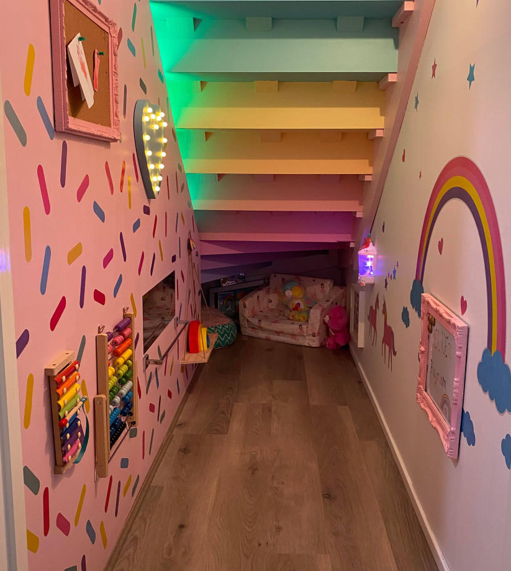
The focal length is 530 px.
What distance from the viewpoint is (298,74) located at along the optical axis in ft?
8.46

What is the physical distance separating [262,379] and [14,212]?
2.71 m

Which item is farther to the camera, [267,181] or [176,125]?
[267,181]

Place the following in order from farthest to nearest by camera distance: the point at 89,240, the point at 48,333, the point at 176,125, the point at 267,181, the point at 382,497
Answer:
the point at 267,181
the point at 176,125
the point at 382,497
the point at 89,240
the point at 48,333

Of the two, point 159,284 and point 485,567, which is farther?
point 159,284

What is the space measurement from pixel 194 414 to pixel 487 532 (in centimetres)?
194

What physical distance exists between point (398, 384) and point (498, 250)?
4.37ft

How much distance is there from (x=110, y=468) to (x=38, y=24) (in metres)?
1.43

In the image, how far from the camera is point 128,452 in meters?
2.13

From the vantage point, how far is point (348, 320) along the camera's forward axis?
14.3ft

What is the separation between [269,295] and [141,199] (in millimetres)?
2662

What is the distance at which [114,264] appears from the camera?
1.88 metres

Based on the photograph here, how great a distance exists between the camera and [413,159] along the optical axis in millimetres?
2318

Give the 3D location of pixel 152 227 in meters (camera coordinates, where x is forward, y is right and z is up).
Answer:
(2.42, -0.47, 0.26)

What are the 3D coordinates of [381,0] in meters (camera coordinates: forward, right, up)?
(2.14, 0.51, 1.16)

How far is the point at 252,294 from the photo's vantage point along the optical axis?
4699 millimetres

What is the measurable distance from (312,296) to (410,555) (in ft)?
9.23

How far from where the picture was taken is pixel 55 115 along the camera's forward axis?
135 cm

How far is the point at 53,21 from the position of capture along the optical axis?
4.28ft

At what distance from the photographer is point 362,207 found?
342 cm

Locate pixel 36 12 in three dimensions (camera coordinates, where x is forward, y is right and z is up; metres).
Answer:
(1.23, -0.52, 0.64)

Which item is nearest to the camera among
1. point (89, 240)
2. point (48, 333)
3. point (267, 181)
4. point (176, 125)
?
point (48, 333)
